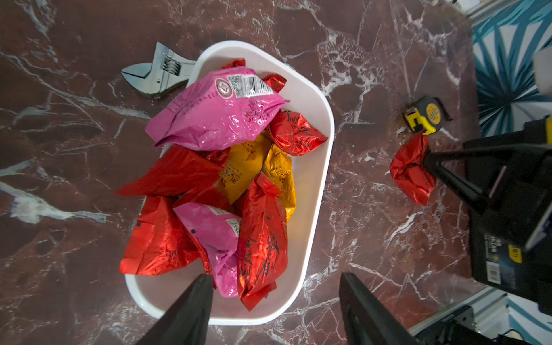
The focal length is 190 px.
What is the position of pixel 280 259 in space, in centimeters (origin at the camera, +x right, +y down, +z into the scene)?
(0.4, 6.9, 16.3)

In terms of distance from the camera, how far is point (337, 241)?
31.0cm

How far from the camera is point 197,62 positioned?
174 millimetres

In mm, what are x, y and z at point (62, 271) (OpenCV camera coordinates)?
(-194, 85, 175)

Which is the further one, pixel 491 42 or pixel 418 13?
pixel 491 42

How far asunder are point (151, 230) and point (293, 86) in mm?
197

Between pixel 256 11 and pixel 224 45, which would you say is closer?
pixel 224 45

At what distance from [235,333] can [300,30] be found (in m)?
0.41

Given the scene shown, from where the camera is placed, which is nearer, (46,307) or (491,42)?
(46,307)

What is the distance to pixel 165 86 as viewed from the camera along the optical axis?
0.688 feet

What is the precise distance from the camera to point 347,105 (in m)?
0.34

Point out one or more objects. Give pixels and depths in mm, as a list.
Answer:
- yellow tape measure (425, 115): 379 mm
- adjustable wrench (158, 75): 206 mm
- crumpled red tea bag (409, 170): 233 mm

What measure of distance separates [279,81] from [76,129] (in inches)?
8.19

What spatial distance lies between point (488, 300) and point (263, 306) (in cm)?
65.7

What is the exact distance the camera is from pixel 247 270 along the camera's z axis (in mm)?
140

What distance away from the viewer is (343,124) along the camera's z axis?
1.081 feet

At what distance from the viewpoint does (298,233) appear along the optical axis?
8.98 inches

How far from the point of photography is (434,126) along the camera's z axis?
38.3 centimetres
